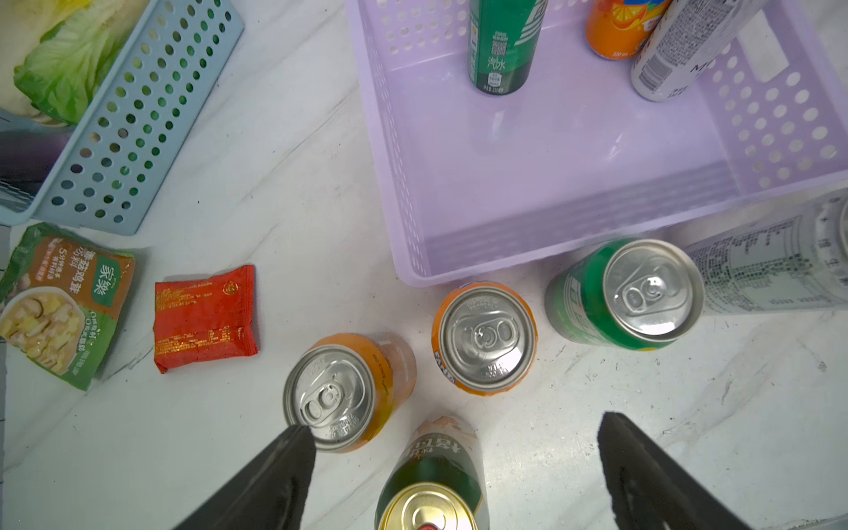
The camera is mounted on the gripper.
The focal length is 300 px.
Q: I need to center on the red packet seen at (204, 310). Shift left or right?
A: left
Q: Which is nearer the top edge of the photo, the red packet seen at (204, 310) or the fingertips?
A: the red packet seen at (204, 310)
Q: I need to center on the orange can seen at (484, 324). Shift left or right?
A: right
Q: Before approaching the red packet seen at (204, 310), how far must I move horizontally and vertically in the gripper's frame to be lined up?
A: 0.220 m to the left, 0.073 m down
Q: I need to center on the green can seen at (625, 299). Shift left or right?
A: right
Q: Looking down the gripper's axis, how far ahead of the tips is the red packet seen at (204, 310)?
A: approx. 0.169 m
